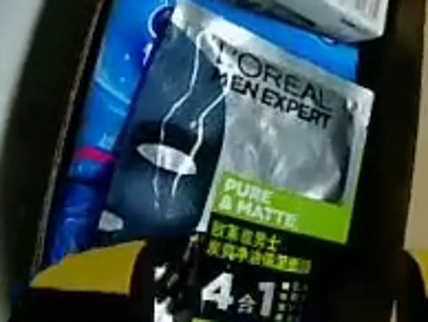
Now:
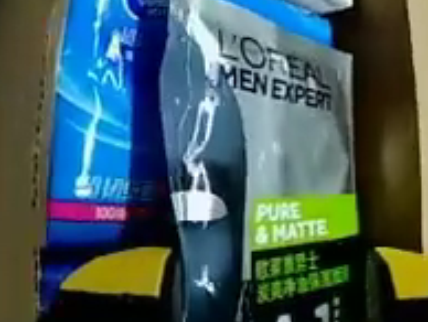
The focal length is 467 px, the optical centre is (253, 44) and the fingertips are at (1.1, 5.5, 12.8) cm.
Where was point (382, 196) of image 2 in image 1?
[391, 211]
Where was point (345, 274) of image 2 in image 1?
[304, 266]
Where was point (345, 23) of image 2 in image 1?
[374, 51]
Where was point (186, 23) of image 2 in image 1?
[195, 36]
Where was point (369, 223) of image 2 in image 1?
[372, 235]
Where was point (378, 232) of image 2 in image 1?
[382, 242]
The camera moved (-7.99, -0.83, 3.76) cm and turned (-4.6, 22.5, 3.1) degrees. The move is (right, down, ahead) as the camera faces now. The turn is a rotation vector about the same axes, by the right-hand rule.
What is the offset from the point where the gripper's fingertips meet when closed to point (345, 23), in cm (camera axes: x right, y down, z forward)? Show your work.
Same point in image 1: (374, 51)
Lens distortion: small
Without the rotation = (374, 51) rotated by (4.6, -22.5, -3.1) degrees = (187, 12)
Disparity in x = 187 − 345 = -158 px
Pixels from centre = 187 − 253 = -66 px
Depth = (focal length × move right − pixels from centre × move ahead) / disparity = (467 × (-7.99) − (-66) × 3.76) / (-158) = (-3731.33 − (-248.16)) / (-158) = -3483.17 / (-158) = 22.0 cm
Right of the camera = (x − centre x) × depth / focal length = (345 − 253) × 22.0 / 467 = 4.3 cm
Down from the camera = (y − centre y) × depth / focal length = (23 − 44) × 22.0 / 467 = -1.0 cm
Offset = (right, down, depth) − fingertips = (4.3, -1.0, 22.0) − (1.1, 5.5, 12.8) = (3.2, -6.5, 9.2) cm
Is that point where the fingertips would close? no
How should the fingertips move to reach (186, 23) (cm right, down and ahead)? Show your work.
Same point in image 1: (195, 36)
Lens distortion: small
Without the rotation = (195, 36) rotated by (4.6, -22.5, -3.1) degrees = (-14, 3)
Disparity in x = -14 − 186 = -200 px
Pixels from centre = -14 − 253 = -267 px
Depth = (focal length × move right − pixels from centre × move ahead) / disparity = (467 × (-7.99) − (-267) × 3.76) / (-200) = (-3731.33 − (-1003.92)) / (-200) = -2727.41 / (-200) = 13.6 cm
Right of the camera = (x − centre x) × depth / focal length = (186 − 253) × 13.6 / 467 = -2.0 cm
Down from the camera = (y − centre y) × depth / focal length = (23 − 44) × 13.6 / 467 = -0.6 cm
Offset = (right, down, depth) − fingertips = (-2.0, -0.6, 13.6) − (1.1, 5.5, 12.8) = (-3.1, -6.1, 0.8) cm
Is that point where the fingertips would close? no
